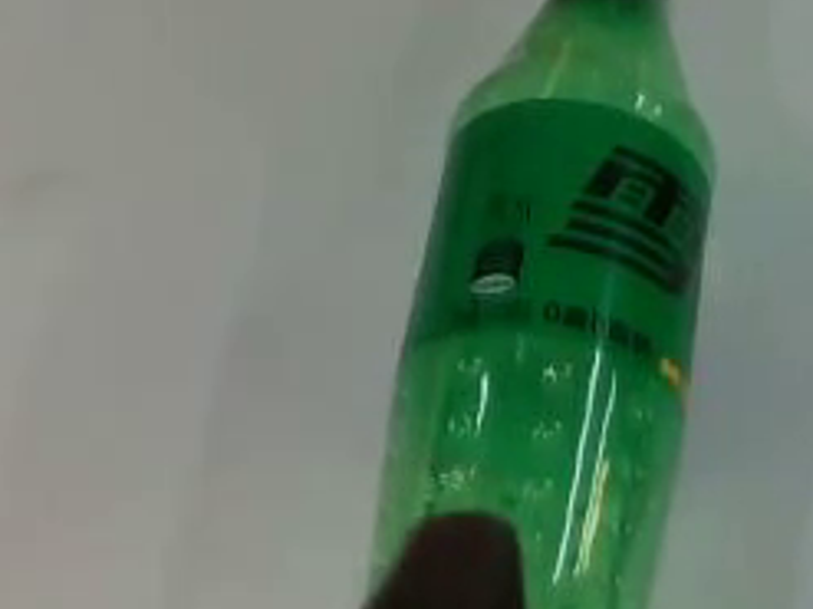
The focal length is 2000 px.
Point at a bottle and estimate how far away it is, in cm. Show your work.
Location: (554, 320)
Endpoints: (407, 341), (689, 371)
Apparent size = √((689 − 407)² + (371 − 341)²) = 284 px
True size ≈ 5.7 cm
Distance = focal length × true size / apparent size = 2000 × 5.7 / 284 = 40.1 cm
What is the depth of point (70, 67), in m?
0.514
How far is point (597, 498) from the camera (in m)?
0.376
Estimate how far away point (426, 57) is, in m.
0.515
